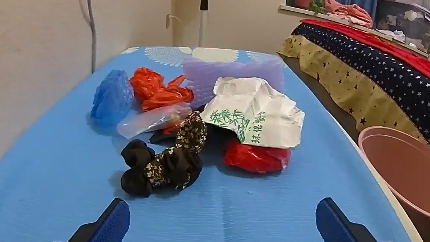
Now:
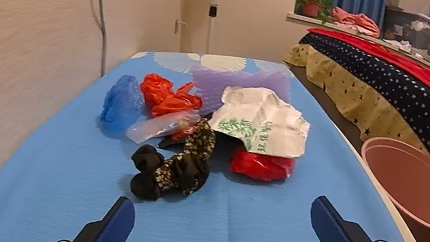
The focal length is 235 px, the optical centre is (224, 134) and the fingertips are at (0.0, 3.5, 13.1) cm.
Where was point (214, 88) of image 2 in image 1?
[206, 80]
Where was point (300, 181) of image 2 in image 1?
[298, 174]
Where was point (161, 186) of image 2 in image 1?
[153, 181]
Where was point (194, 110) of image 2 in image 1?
[186, 103]
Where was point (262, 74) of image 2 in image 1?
[255, 64]
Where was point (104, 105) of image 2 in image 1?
[94, 101]
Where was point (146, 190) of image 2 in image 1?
[137, 186]
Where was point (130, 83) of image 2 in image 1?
[119, 78]
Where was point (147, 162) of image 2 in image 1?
[138, 158]
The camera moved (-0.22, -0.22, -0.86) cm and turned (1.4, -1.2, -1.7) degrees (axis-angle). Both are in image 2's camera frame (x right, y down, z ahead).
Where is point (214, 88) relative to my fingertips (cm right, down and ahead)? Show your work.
In image 1: (206, 80)
Lens distortion: small
With the camera's turn undone = (206, 80) rotated by (-1.4, 1.2, 1.7) degrees = (213, 86)
Shift in y = 86 - 88 = -2 px, too small to triangulate
Depth ~ 33.0 cm
Right of the camera = (x - centre x) * depth / focal length = (214 - 224) * 33.0 / 235 = -1.4 cm
Down from the camera = (y - centre y) * depth / focal length = (88 - 134) * 33.0 / 235 = -6.5 cm
Offset = (right, down, depth) - fingertips = (-1.4, -6.5, 33.0) - (0.0, 3.5, 13.1) = (-1.4, -10.0, 19.9) cm
Would closing now pinch that exact spot? no
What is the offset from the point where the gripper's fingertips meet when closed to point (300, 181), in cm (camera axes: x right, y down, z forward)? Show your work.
In image 1: (298, 174)
Lens distortion: small
With the camera's turn undone = (298, 174) rotated by (-1.4, 1.2, 1.7) degrees = (302, 183)
Shift in x = 302 - 300 = 2 px, too small to triangulate
Depth ~ 26.3 cm
Right of the camera ~ 9.0 cm
Down from the camera ~ 5.6 cm
Offset = (right, down, depth) - fingertips = (9.0, 5.6, 26.3) - (0.0, 3.5, 13.1) = (9.0, 2.1, 13.2) cm
Would closing now pinch that exact spot? no
